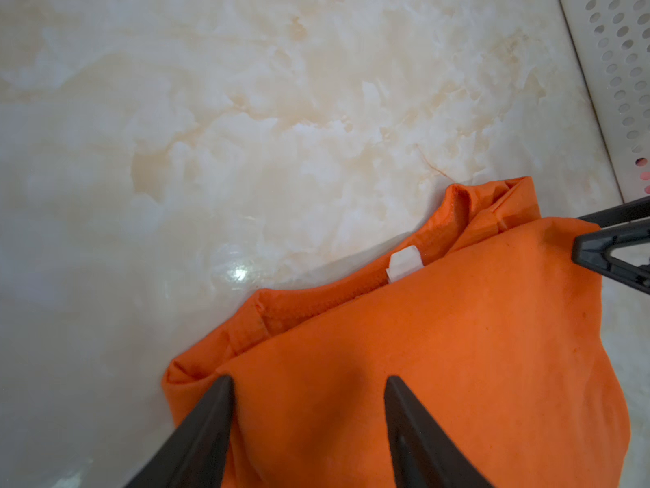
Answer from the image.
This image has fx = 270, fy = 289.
* **closer: pixel (531, 64) or pixel (600, 84):** pixel (531, 64)
* **pixel (577, 375) distance from lens (cm):** 18
* **range pixel (171, 401) to pixel (280, 205) (cm):** 9
* **Euclidean distance pixel (531, 64) to pixel (477, 409) (cm):** 31
* **viewer distance to pixel (171, 401) (cm):** 9
